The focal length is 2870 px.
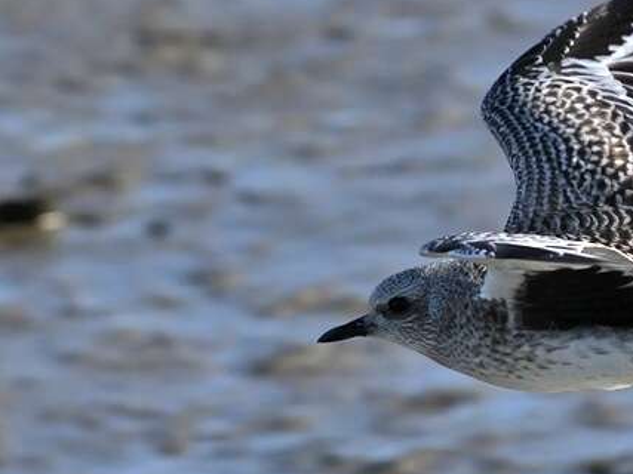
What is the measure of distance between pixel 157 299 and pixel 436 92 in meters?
2.43

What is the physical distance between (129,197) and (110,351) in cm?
151

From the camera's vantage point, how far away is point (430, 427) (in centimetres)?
1375

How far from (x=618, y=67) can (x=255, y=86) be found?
5.45 m

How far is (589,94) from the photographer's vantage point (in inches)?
439

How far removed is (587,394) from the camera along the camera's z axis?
13960 mm

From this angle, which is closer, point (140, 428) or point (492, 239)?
point (492, 239)

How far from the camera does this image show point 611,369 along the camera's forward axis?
9.50 m

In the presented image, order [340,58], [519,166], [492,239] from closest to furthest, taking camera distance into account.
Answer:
[492,239]
[519,166]
[340,58]

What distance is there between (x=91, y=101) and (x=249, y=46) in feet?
3.57

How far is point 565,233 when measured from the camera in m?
10.1

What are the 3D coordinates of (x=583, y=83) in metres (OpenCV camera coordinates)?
(1.05, -0.60, 11.25)

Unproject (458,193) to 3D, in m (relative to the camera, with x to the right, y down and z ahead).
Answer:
(0.77, -0.24, 15.46)

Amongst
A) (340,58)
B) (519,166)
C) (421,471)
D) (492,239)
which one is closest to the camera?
(492,239)

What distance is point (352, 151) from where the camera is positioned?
15948 mm

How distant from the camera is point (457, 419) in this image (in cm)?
1380

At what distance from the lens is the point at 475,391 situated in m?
14.0

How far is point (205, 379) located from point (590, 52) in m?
3.50

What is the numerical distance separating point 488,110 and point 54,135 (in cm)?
548

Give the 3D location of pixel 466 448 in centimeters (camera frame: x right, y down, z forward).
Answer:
(71, 100, 1360)

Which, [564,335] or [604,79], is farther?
[604,79]

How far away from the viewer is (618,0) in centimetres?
1177

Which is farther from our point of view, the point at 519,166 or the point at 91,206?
the point at 91,206
